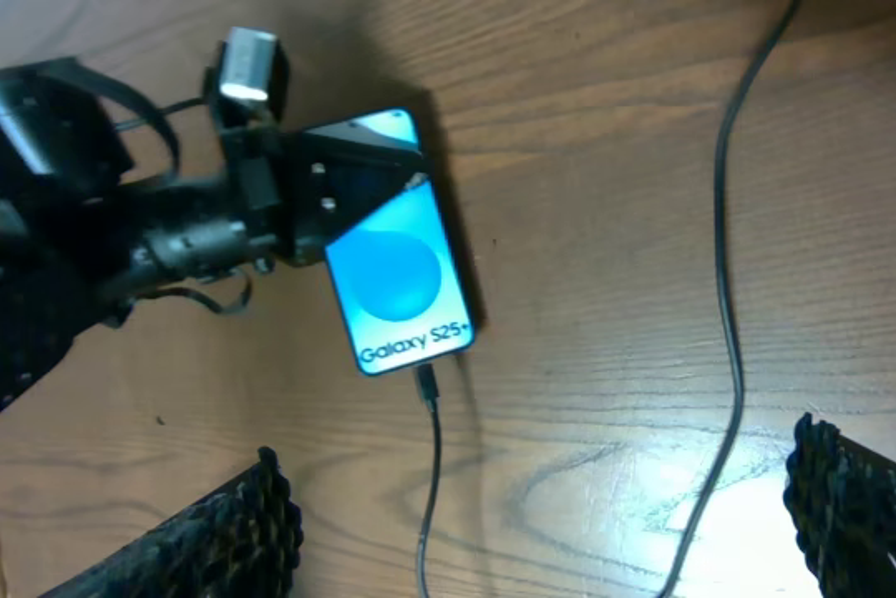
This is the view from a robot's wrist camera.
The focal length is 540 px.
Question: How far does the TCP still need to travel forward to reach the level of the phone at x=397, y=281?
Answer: The phone at x=397, y=281 is 24.0 centimetres ahead.

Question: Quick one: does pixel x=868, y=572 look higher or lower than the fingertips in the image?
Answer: Pixel x=868, y=572 is lower in the image.

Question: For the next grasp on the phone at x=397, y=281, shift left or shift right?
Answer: The answer is left.

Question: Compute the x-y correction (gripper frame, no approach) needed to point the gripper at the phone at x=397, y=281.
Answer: You'd move 8.0 centimetres to the left and 6.1 centimetres down.

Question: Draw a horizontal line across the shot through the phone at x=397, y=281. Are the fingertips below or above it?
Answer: In the shot, the fingertips are below the phone at x=397, y=281.

